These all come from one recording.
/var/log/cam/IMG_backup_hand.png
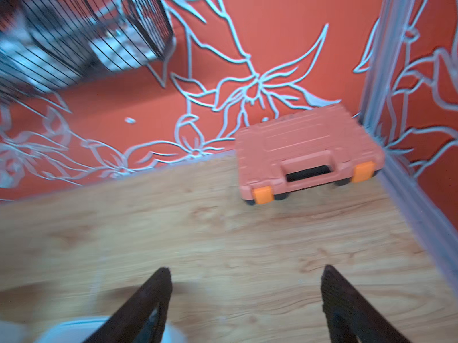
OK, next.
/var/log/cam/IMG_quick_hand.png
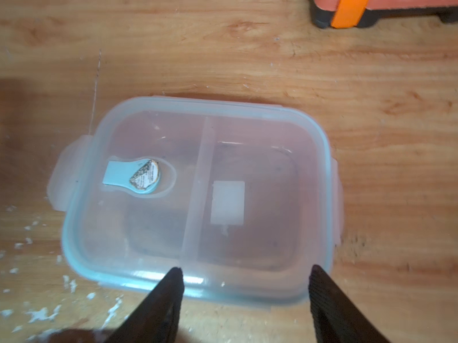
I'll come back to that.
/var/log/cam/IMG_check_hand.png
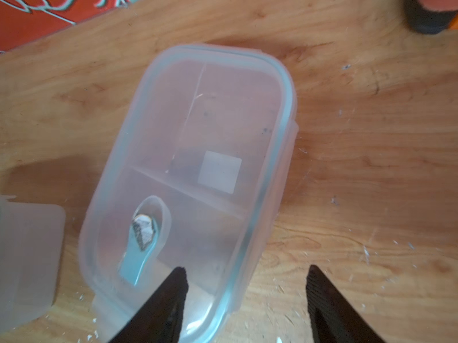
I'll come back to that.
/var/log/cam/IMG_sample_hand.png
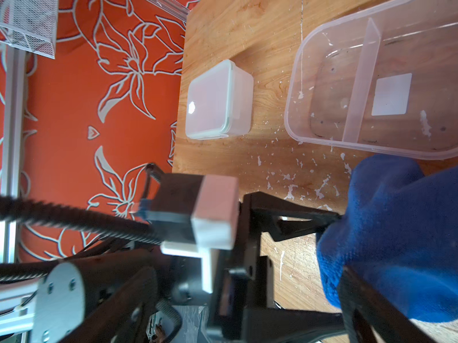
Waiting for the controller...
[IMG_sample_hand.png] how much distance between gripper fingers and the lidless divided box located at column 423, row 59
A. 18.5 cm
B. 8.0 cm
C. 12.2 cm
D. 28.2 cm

D. 28.2 cm

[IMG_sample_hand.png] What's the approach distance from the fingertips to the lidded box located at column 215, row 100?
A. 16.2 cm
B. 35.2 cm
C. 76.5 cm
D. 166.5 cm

B. 35.2 cm

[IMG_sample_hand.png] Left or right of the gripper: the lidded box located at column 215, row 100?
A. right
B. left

B. left

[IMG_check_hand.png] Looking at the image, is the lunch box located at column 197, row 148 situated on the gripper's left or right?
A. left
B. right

A. left

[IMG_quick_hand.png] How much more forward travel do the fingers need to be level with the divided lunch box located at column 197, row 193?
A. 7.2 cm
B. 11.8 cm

B. 11.8 cm

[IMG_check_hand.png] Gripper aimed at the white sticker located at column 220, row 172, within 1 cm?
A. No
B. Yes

A. No

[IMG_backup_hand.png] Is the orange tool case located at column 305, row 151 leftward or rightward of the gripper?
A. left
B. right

B. right

